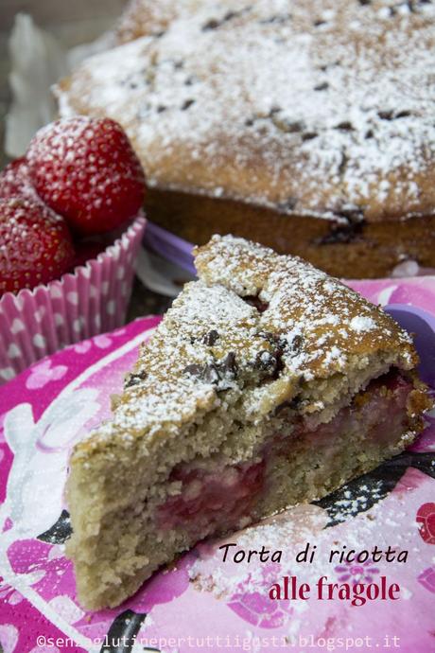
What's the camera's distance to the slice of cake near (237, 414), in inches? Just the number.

10.8

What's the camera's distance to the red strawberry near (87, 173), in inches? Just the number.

13.6

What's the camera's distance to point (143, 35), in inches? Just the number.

17.2

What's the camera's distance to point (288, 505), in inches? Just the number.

11.4

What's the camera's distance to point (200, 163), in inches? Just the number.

14.6

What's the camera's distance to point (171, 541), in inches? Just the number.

10.8

